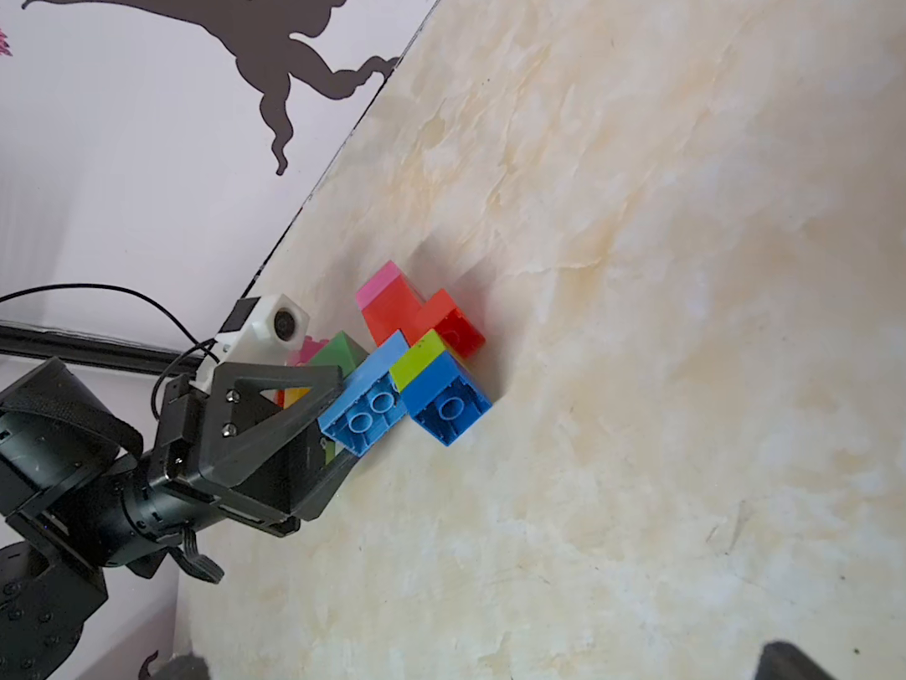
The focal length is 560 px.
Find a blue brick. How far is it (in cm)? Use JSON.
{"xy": [367, 408], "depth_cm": 31.5}
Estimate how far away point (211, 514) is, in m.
0.333
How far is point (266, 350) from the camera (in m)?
0.389
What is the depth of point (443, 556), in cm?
31.6
